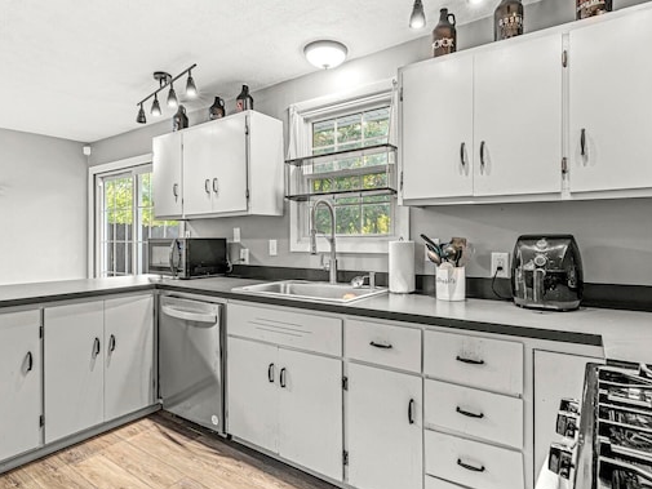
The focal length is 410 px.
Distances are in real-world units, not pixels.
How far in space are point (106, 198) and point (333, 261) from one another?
145 inches

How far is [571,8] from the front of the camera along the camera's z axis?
1945mm

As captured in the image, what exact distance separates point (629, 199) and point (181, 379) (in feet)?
8.89

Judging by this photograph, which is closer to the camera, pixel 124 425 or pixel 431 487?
pixel 431 487

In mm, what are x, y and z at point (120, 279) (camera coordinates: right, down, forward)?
(-1511, 258, 3142)

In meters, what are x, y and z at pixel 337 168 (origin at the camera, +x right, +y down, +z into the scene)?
(0.08, -0.52, 2.84)

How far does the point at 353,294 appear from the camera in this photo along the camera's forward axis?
97.4 inches

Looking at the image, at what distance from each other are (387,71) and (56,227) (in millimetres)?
4328

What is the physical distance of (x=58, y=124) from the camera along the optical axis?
4.43m

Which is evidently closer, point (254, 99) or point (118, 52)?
point (118, 52)

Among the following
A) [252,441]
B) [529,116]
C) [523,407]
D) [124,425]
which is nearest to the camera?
[523,407]

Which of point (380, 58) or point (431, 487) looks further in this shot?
point (380, 58)

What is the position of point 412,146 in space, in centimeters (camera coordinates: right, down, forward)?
(45, -51, 212)

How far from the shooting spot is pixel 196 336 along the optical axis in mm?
2624

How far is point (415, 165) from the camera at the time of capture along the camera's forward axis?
2116 millimetres

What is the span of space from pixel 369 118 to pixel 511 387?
1882mm

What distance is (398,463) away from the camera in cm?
178

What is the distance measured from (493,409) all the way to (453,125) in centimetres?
128

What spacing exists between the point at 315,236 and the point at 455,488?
1601mm

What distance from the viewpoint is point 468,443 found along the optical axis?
5.19 feet

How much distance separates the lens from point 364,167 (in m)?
2.65

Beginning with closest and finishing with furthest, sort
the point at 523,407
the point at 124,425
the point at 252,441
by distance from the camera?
the point at 523,407 → the point at 252,441 → the point at 124,425

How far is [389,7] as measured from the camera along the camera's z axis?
214 centimetres
